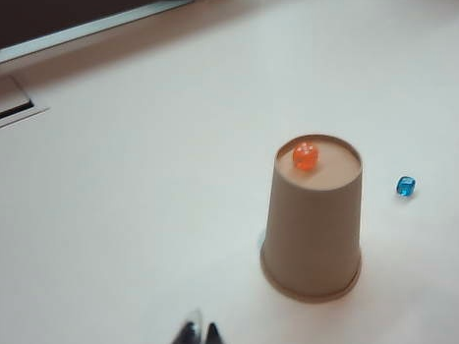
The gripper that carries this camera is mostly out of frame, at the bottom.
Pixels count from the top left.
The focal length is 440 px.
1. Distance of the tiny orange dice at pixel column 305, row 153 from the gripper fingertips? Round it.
0.18 m
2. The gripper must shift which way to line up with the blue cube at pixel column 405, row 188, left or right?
right
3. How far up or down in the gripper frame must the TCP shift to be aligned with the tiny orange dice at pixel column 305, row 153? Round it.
0.04 m down
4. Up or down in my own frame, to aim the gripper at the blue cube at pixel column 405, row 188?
down
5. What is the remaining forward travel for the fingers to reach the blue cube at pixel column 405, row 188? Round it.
0.25 m
